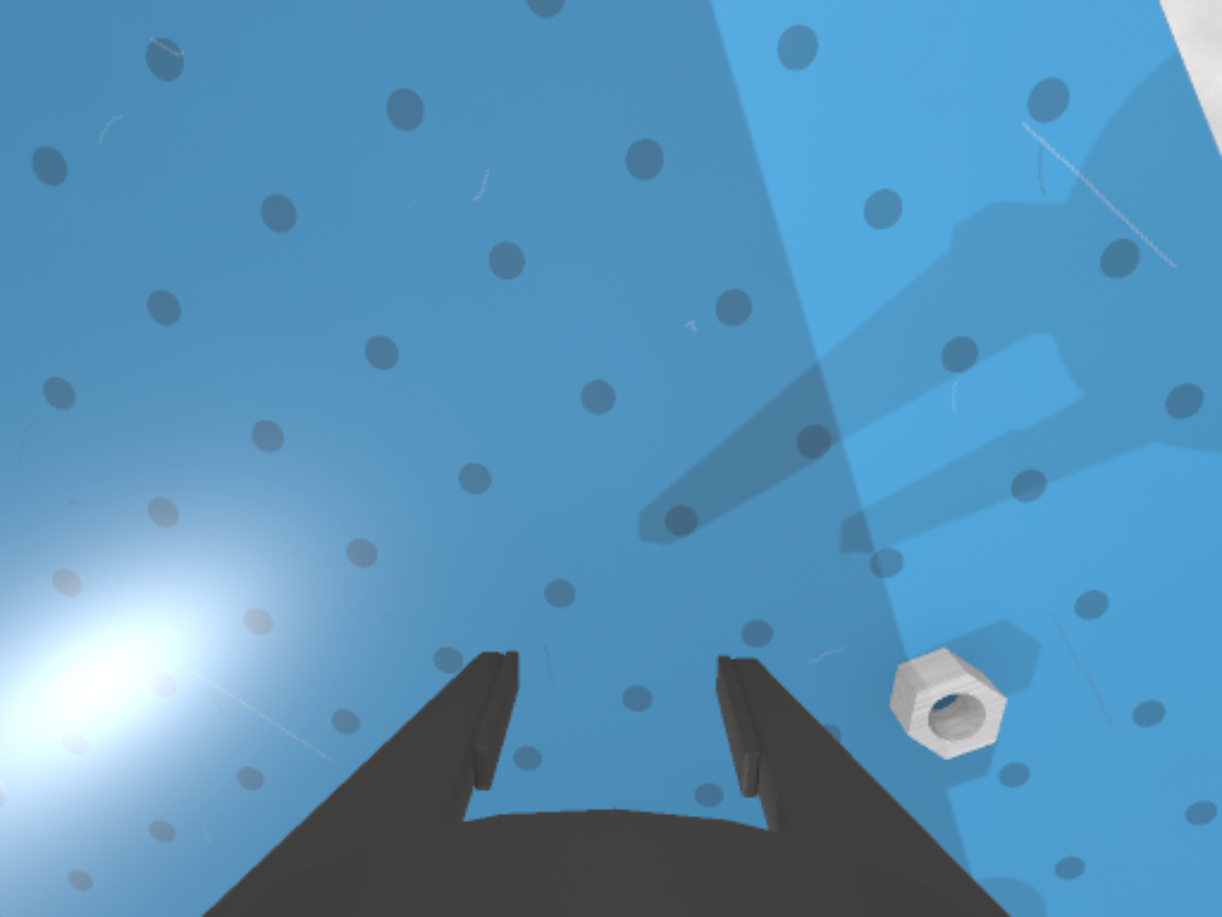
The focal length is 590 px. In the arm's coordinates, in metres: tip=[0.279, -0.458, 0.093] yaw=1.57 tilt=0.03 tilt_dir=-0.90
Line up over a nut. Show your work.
Nut: at (953, 719)
Going straight down, the gripper lands at: (621, 606)
Error right in the image ≈ 0.078 m
Error up in the image ≈ -0.024 m
Image right, in the arm's axes = (cos(yaw), sin(yaw)) = (cos(1.57), sin(1.57)) = (0.001, 1.000)
Image up, in the arm's axes = (-sin(yaw), cos(yaw)) = (-1.000, 0.001)
Move = error right × image right + error up × image up = 0.078 × (0.001, 1.000) + (-0.024) × (-1.000, 0.001) = (0.024, 0.078) m
Target = tip + move = (0.279, -0.458) + (0.024, 0.078) = (0.303, -0.380) m
Distance to move = √(0.024² + 0.078²) = 0.082 m
Lined up before the move (within 0.02 m)? 0.082 ≥ 0.02, so no
